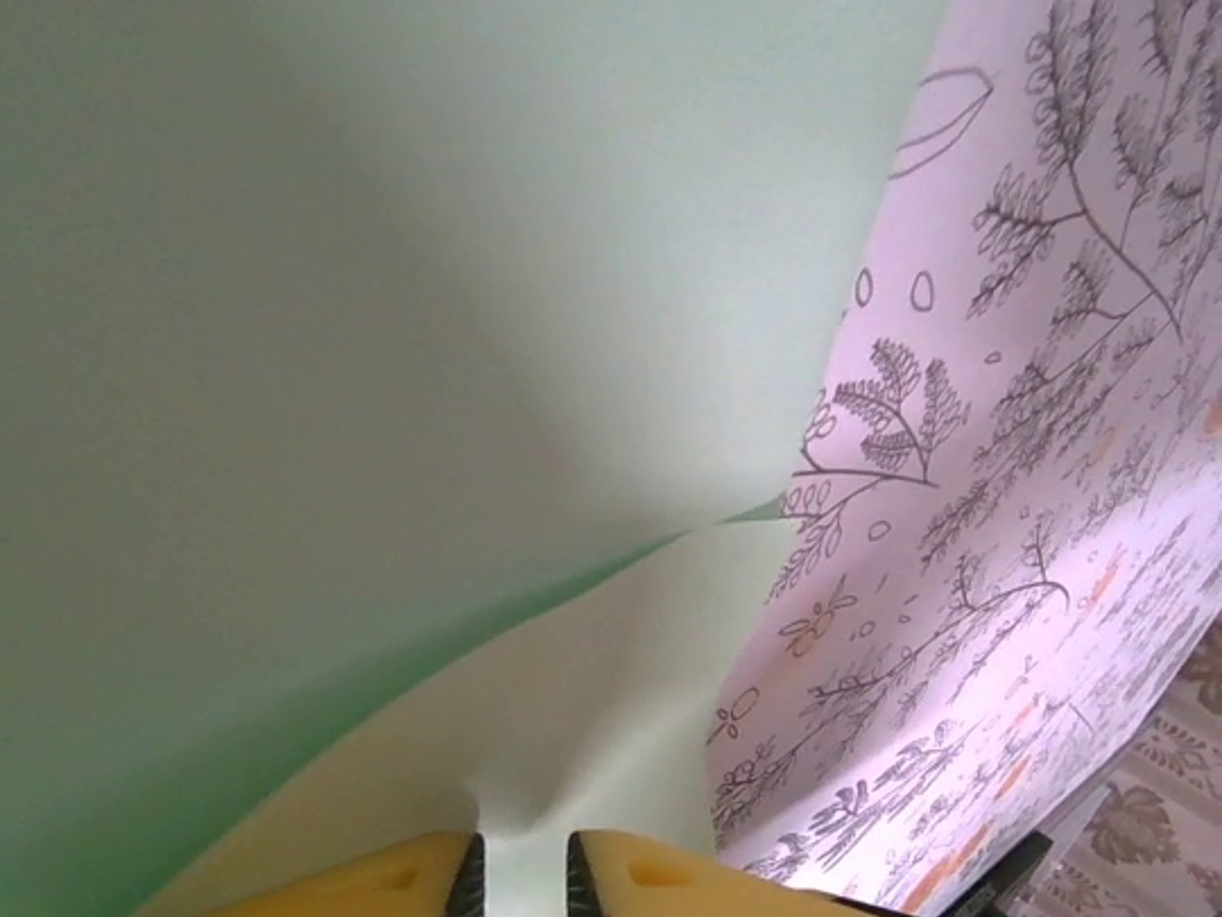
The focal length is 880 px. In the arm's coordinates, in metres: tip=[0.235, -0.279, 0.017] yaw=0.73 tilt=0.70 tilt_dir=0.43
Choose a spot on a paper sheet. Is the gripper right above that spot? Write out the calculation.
Paper sheet: pixel (227, 340)
Spot straight below the gripper: (506, 850)
Gap right in the picture: about -0.018 m
Gap up in the picture: about 0.064 m
Picture right, in the arm's axes = (cos(yaw), sin(yaw)) = (cos(0.73), sin(0.73)) = (0.745, 0.667)
Picture up, in the arm's axes = (-sin(yaw), cos(yaw)) = (-0.667, 0.745)
Move = gap right * picture right + gap up * picture up = -0.018 * (0.745, 0.667) + 0.064 * (-0.667, 0.745) = (-0.056, 0.036) m
Target = tip + move = (0.235, -0.279) + (-0.056, 0.036) = (0.179, -0.243) m
Distance to move = sqrt((-0.056)^2 + 0.036^2) = 0.067 m
Lined up (within 0.02 m)? 0.067 >= 0.02, so no
